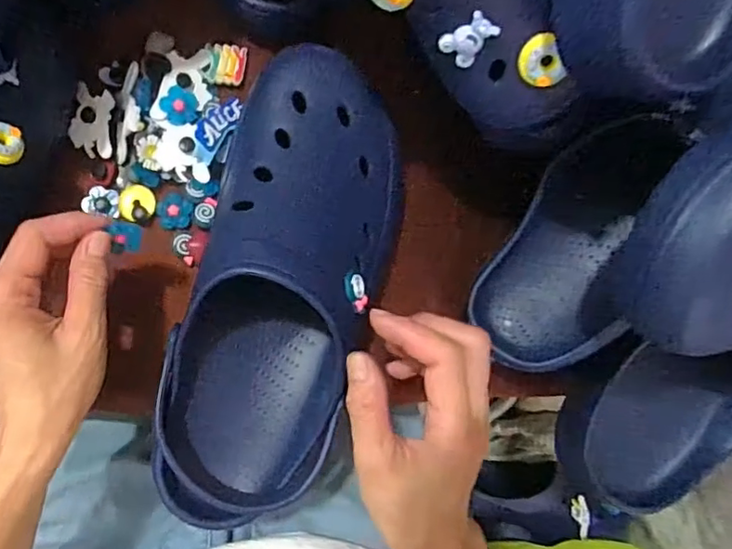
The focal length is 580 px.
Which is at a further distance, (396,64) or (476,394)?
(396,64)

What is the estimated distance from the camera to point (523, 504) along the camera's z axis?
0.878 meters

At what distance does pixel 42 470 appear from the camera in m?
0.277

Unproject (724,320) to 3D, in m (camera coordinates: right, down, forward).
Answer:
(0.159, 0.021, 0.292)

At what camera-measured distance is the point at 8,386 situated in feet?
0.879

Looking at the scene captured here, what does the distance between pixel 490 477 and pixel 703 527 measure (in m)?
0.328

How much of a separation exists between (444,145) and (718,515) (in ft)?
3.886

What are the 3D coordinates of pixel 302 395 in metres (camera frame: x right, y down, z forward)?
(-0.044, 0.080, 0.381)

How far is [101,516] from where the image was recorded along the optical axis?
43.7cm

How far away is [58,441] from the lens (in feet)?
0.902

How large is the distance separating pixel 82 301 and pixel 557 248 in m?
0.300

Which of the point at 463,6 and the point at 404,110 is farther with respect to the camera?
the point at 404,110

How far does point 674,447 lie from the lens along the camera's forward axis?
1.442 feet

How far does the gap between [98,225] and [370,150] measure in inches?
6.77

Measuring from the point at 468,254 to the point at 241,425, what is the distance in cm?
20.3

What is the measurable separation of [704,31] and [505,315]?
0.196 metres

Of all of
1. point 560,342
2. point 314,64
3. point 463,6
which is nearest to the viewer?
point 463,6

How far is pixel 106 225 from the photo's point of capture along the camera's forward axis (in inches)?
11.75

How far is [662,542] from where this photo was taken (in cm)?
96.8

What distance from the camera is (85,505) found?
433 millimetres

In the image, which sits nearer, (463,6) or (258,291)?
(463,6)

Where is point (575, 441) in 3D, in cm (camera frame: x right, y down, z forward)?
(13.9, 11.5, 42.2)

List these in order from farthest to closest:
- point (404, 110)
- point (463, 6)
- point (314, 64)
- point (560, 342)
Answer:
point (404, 110), point (560, 342), point (314, 64), point (463, 6)
